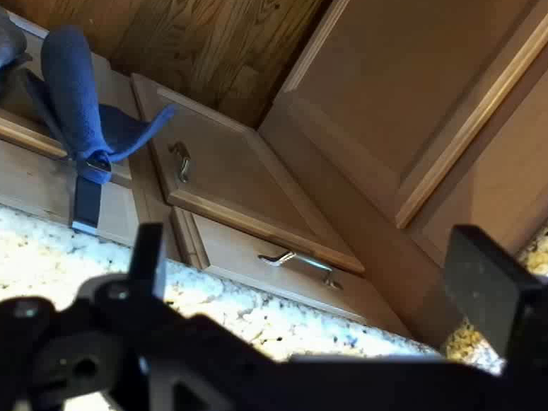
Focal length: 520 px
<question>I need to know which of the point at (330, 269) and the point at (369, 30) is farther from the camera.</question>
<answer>The point at (369, 30).</answer>
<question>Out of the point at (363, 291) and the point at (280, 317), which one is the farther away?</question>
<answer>The point at (363, 291).</answer>
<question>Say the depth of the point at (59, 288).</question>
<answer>39.4 cm.</answer>
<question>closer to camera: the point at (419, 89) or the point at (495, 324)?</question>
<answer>The point at (495, 324).</answer>
